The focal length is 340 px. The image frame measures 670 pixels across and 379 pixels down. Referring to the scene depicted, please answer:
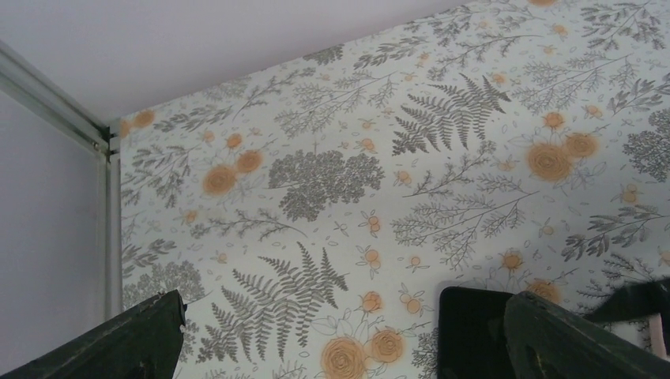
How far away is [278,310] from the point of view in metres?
0.33

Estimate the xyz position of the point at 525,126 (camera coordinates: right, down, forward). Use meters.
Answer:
(0.211, -0.069, 0.381)

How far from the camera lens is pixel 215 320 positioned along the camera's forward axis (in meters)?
0.33

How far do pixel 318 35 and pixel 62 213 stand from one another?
38.1 cm

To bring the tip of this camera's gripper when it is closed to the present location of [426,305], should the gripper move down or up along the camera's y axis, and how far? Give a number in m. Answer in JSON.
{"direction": "down", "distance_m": 0.073}

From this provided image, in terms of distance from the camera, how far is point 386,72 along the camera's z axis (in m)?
0.44

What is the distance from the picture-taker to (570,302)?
11.75 inches

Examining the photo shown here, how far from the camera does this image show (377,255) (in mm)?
339

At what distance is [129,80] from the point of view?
1.437 ft

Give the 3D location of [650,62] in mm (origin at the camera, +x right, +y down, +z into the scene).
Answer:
(367, -147, 396)

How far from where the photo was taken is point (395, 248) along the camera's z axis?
33.9cm

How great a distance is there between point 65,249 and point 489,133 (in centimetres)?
48.9

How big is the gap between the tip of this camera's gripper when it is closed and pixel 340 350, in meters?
0.24

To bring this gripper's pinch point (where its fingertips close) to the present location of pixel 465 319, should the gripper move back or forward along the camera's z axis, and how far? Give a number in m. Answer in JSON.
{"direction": "forward", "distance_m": 0.201}

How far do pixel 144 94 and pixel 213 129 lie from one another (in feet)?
0.40

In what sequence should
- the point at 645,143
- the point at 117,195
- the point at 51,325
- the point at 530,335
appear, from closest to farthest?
the point at 530,335
the point at 51,325
the point at 645,143
the point at 117,195

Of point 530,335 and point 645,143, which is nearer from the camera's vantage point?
point 530,335

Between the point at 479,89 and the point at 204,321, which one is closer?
the point at 204,321

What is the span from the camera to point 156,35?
0.40 m

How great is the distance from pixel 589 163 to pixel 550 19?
0.714ft

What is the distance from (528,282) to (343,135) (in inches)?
9.58

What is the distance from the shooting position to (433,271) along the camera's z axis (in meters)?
0.33

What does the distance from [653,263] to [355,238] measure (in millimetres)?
269

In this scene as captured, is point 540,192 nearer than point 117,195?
Yes

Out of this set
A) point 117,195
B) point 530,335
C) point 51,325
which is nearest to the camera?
point 530,335

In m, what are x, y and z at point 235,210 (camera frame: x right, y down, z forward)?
(-0.112, 0.024, 0.380)

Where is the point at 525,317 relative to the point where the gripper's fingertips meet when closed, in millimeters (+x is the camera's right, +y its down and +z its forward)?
(45, -3, -12)
